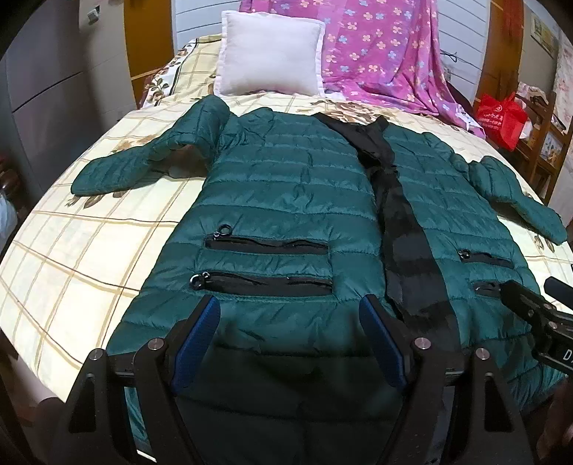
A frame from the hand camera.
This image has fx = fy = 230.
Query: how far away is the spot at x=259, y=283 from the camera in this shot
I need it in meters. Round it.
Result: 0.17 meters
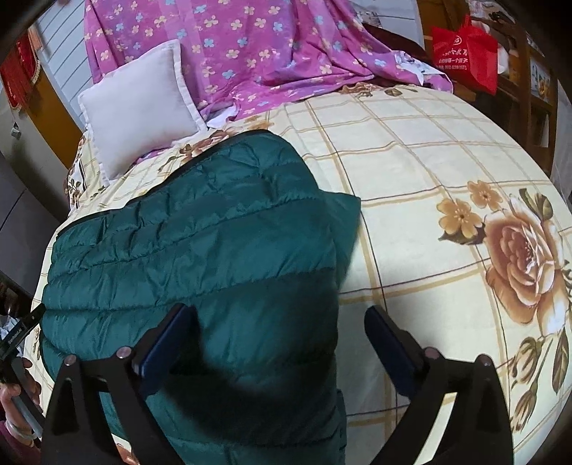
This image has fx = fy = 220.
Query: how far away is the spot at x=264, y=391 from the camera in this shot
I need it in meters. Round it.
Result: 0.08 meters
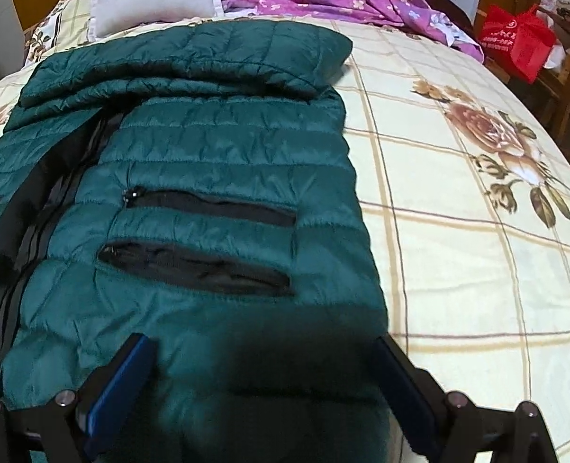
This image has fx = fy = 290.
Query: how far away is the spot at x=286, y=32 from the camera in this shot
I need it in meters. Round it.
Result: 0.28 meters
